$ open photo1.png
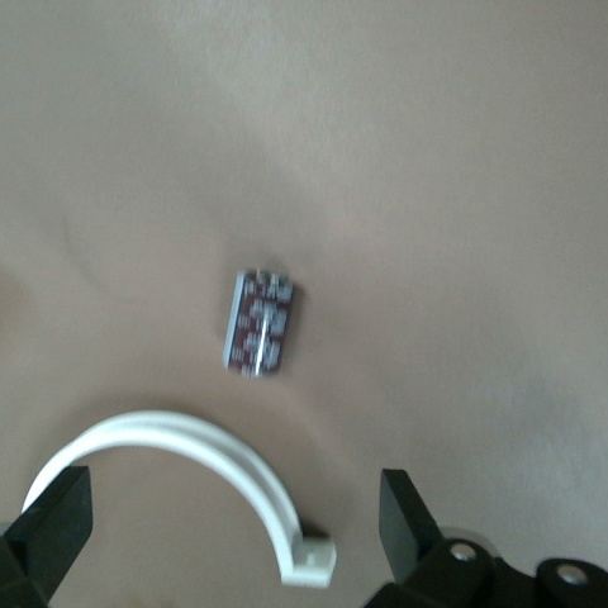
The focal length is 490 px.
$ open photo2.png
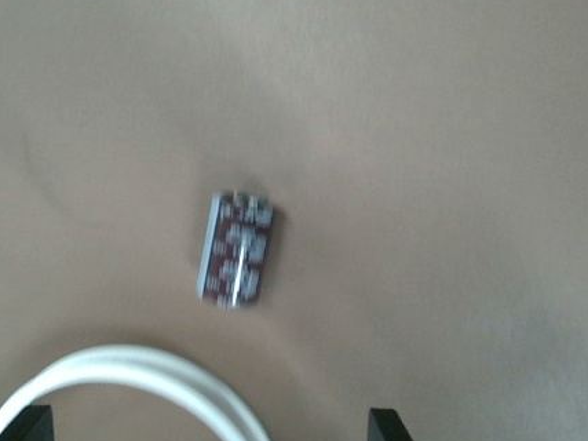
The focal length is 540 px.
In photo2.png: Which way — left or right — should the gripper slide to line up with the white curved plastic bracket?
left
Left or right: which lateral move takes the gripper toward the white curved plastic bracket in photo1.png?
left
